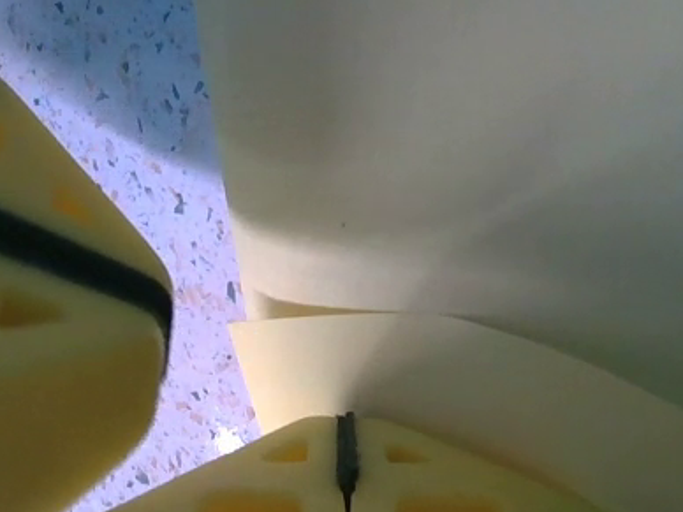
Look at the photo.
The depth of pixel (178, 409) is 0.126 metres.
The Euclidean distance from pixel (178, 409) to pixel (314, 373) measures 0.037 metres.
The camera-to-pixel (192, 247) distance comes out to 0.113 metres.
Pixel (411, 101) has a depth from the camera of 0.080 metres.
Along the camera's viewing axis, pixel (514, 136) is 0.072 metres out.
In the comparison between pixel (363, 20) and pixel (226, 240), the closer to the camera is pixel (363, 20).
